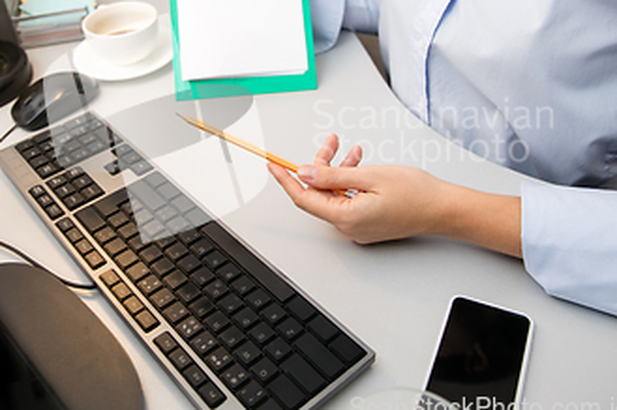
farther from camera: the desk organizer or the clipboard?
The desk organizer.

Could you tell me how long the pencil near 244,145 is in the real world, in centimeters?
Roughly 20.4 cm.

Between the pencil near 244,145 and the black computer keyboard near 184,279, what's closest to the camera?
The black computer keyboard.

